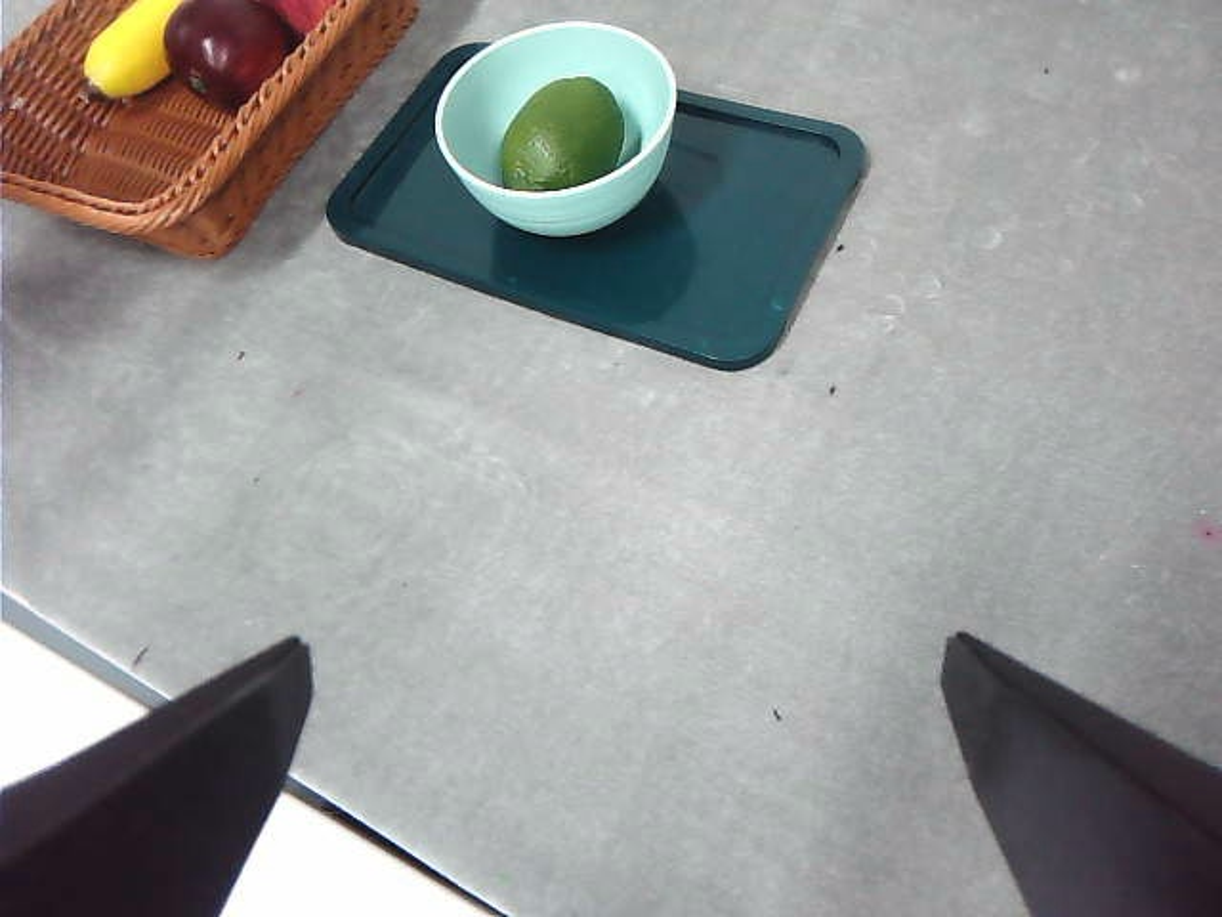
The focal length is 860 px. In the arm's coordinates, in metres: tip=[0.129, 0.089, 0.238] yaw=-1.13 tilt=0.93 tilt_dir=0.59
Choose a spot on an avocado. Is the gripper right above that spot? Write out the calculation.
Avocado: at (564, 134)
Going straight down, the gripper lands at: (738, 854)
Gap right in the image ≈ -0.060 m
Gap up in the image ≈ 0.302 m
Image right, in the arm's axes = (cos(yaw), sin(yaw)) = (cos(-1.13), sin(-1.13)) = (0.427, -0.904)
Image up, in the arm's axes = (-sin(yaw), cos(yaw)) = (0.904, 0.427)
Move = gap right × image right + gap up × image up = -0.060 × (0.427, -0.904) + 0.302 × (0.904, 0.427) = (0.247, 0.183) m
Target = tip + move = (0.129, 0.089) + (0.247, 0.183) = (0.376, 0.272) m
Distance to move = √(0.247² + 0.183²) = 0.307 m
Lined up (within 0.02 m)? 0.307 ≥ 0.02, so no
